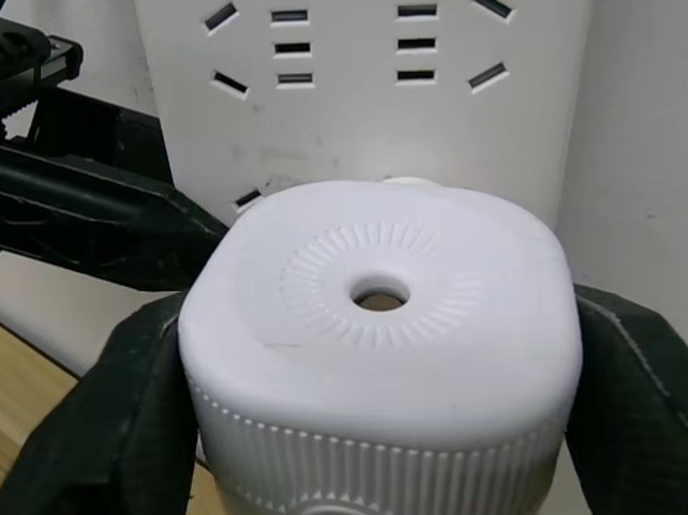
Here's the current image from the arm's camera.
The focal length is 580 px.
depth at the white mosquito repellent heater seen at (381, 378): 7.0 cm.
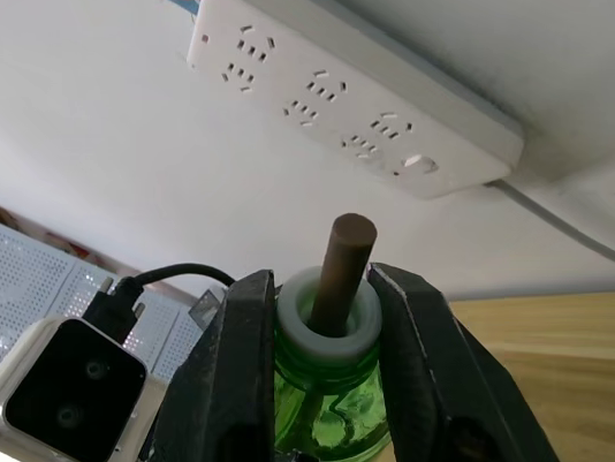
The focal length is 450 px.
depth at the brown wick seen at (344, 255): 7.6 cm.
